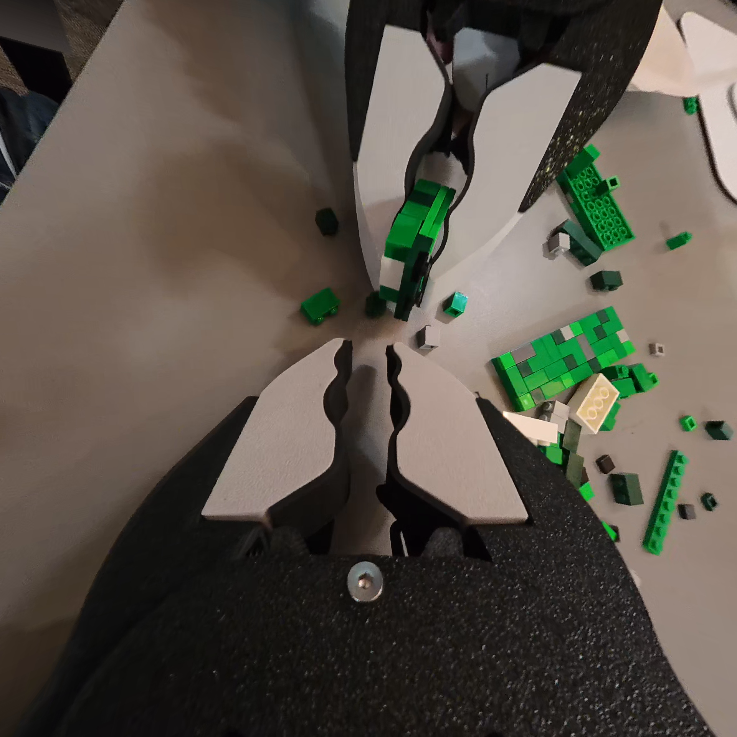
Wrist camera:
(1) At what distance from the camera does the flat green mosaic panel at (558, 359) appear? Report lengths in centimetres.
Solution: 17.7cm
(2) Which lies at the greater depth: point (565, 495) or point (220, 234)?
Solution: point (220, 234)
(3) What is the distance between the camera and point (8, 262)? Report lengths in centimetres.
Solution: 12.1cm
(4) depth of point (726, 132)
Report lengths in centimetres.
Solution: 28.5cm
